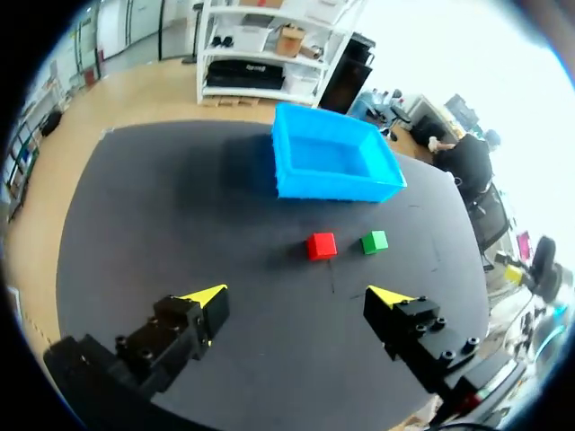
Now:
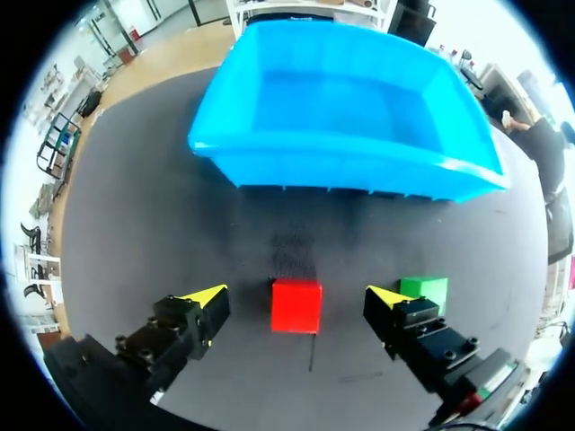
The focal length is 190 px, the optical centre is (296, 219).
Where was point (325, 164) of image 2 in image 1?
[326, 185]
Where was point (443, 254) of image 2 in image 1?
[379, 227]
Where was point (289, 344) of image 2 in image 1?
[320, 276]
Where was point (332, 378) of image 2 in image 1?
[347, 296]
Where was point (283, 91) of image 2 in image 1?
[289, 149]
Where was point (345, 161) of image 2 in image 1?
[334, 183]
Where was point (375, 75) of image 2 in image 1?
[333, 139]
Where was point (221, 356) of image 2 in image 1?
[282, 298]
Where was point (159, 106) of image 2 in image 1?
[194, 141]
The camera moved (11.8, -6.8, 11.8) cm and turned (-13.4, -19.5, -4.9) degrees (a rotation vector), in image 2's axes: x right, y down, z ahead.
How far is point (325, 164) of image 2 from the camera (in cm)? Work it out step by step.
In image 1: (326, 185)
Lens distortion: small
Corrected for the turn = (326, 185) rotated by (13.4, 19.5, 4.9) degrees = (411, 134)
Shift in x = 411 − 325 = 86 px
Pixels from centre = 411 − 296 = 115 px
Depth = (focal length × move right − pixels from centre × move ahead) ÷ shift = (190 × 11.8 − 115 × 11.8) ÷ 86 = (2242 − 1357) ÷ 86 = 885 ÷ 86 = 10.3 cm
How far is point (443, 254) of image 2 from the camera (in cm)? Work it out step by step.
In image 1: (379, 227)
Lens distortion: too large to triangulate
Depth by eye ≈ 13.1 cm
